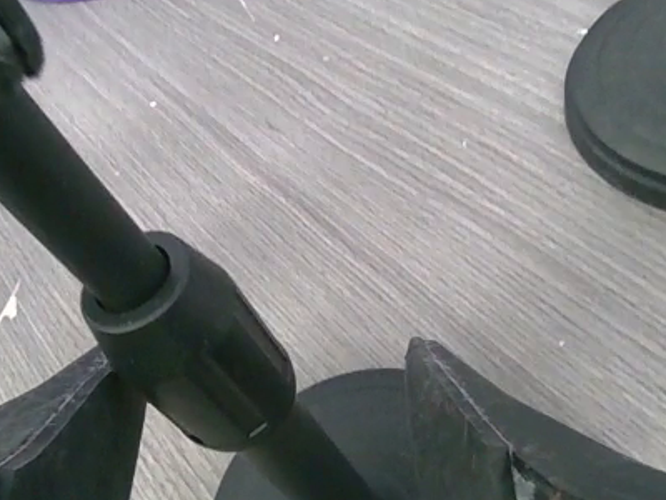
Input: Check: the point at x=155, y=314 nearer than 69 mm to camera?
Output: Nope.
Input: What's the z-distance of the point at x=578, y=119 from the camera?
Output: 273 mm.
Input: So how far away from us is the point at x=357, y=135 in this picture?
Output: 319 mm.
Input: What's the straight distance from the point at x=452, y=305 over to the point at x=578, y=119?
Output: 84 mm.
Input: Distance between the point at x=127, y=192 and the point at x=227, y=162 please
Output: 52 mm.
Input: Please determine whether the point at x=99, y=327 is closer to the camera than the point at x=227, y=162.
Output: Yep.
